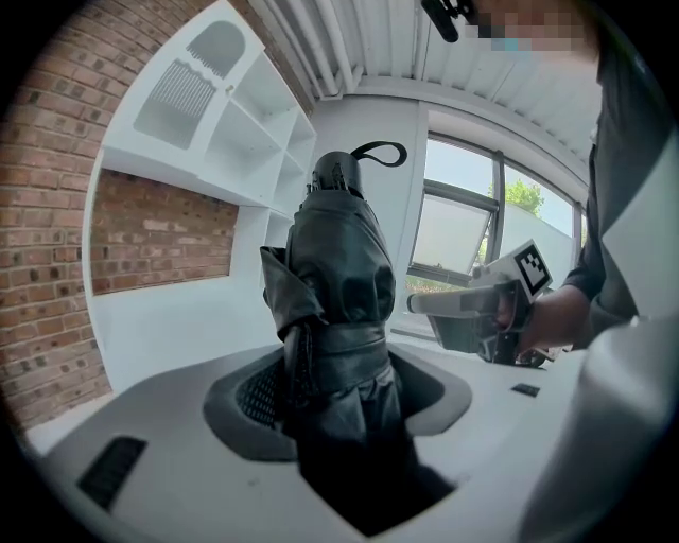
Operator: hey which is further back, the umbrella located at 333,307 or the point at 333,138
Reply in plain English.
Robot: Given the umbrella located at 333,307 and the point at 333,138, the farther one from the lens is the point at 333,138.
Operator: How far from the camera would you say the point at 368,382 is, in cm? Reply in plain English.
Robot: In camera coordinates, the point at 368,382 has a depth of 7.2 cm.
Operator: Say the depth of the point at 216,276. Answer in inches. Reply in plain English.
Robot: In camera coordinates, the point at 216,276 has a depth of 32.0 in.
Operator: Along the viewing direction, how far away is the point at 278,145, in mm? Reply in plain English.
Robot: The camera is separated from the point at 278,145 by 663 mm.
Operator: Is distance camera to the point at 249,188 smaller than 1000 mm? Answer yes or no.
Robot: yes
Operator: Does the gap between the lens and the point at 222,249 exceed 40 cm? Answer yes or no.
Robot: yes
